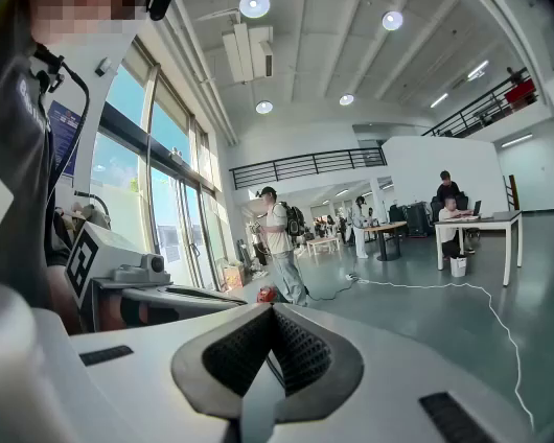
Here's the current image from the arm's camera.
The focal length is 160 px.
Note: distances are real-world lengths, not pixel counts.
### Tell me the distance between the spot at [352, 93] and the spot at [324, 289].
731 cm

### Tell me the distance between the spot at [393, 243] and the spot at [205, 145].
631 cm

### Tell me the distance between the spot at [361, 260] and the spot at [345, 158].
401 cm

